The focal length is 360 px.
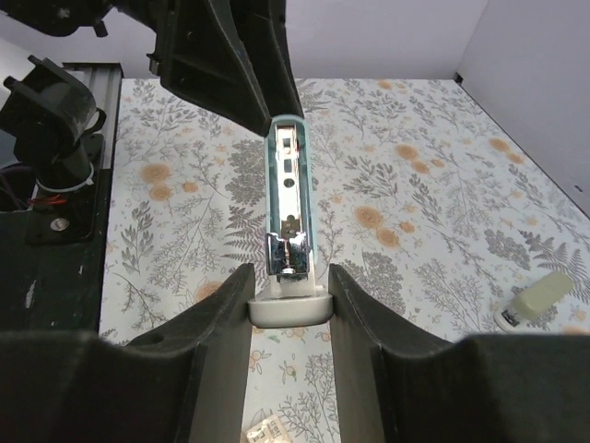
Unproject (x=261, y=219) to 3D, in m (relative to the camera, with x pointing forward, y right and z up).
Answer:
(0.475, -0.044, 0.008)

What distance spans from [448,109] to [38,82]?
68.7 centimetres

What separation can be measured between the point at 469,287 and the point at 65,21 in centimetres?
49.5

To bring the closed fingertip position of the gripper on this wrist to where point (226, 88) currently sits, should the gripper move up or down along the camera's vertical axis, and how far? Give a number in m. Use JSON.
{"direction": "up", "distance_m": 0.108}

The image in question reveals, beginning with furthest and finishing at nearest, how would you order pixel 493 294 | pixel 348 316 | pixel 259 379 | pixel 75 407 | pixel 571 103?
pixel 571 103, pixel 493 294, pixel 259 379, pixel 348 316, pixel 75 407

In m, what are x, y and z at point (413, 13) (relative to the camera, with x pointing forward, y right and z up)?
(0.731, 0.241, 0.432)

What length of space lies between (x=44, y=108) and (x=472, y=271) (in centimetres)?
51.8

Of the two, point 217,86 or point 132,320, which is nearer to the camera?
point 217,86

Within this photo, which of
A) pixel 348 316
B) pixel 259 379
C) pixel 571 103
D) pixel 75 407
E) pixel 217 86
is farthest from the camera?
pixel 571 103

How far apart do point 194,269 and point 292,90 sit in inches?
9.69

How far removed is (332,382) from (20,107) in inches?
15.78

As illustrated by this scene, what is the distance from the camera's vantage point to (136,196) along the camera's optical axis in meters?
0.472

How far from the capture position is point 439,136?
66.3 centimetres

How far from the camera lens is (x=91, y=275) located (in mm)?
394

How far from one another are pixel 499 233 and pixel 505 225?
0.075 ft

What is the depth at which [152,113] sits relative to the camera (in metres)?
0.591

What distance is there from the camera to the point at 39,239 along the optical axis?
0.406m

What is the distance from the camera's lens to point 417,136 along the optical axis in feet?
2.142

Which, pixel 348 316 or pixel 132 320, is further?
pixel 132 320

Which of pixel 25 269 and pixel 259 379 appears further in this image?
pixel 25 269

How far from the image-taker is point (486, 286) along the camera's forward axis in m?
0.454

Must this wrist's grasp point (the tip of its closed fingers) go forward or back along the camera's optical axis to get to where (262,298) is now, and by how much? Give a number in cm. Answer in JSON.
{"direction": "back", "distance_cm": 3.0}

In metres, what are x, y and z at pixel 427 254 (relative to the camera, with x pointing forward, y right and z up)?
(0.475, 0.174, -0.038)

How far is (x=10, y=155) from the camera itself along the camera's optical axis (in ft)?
1.602

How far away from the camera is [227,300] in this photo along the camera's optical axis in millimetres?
100

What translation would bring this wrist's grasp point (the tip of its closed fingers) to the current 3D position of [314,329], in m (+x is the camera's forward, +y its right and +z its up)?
(0.237, 0.022, -0.092)

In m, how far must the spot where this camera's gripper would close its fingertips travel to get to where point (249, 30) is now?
0.178
